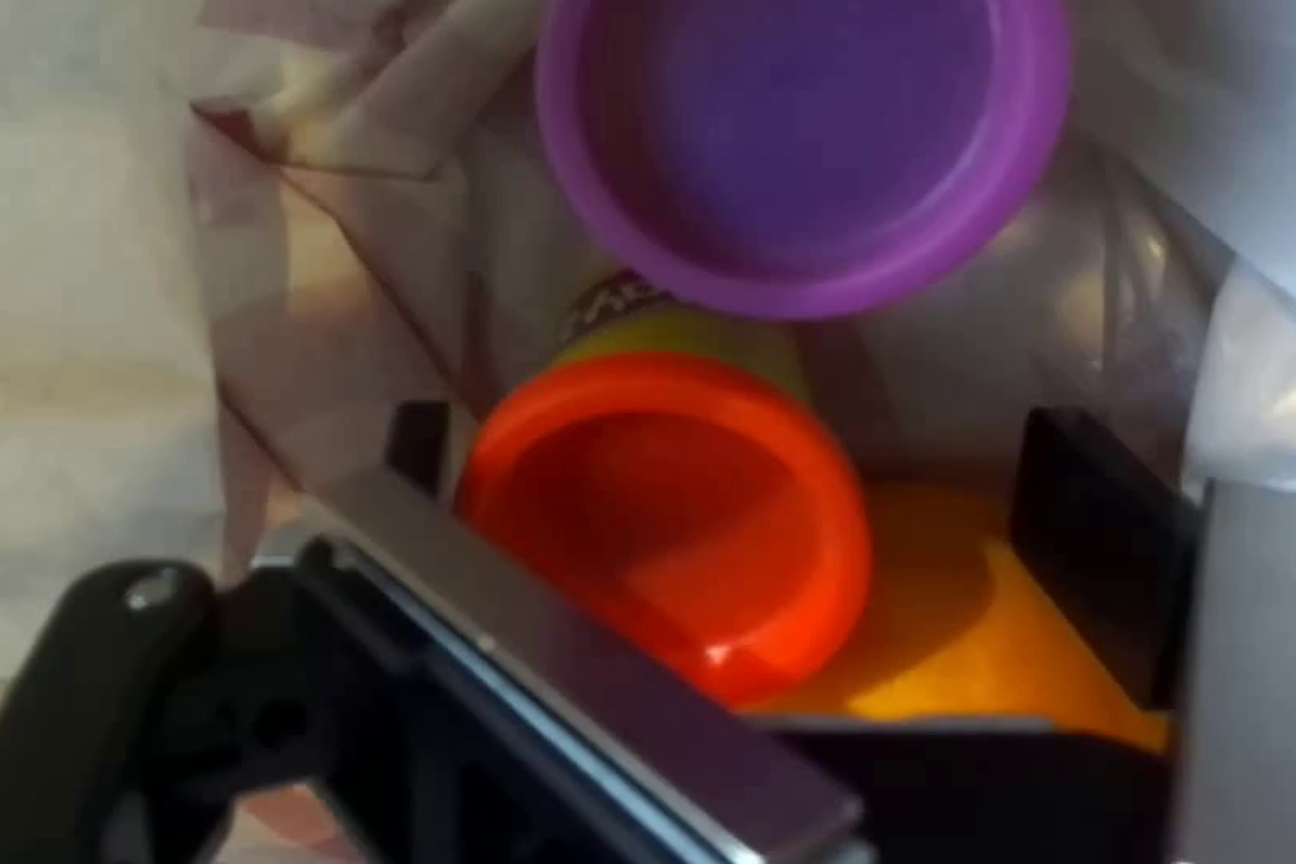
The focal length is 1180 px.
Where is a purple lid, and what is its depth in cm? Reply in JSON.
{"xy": [803, 84], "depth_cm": 11.3}
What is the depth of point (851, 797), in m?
0.07
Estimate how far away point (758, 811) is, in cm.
7.1
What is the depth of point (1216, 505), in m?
0.13
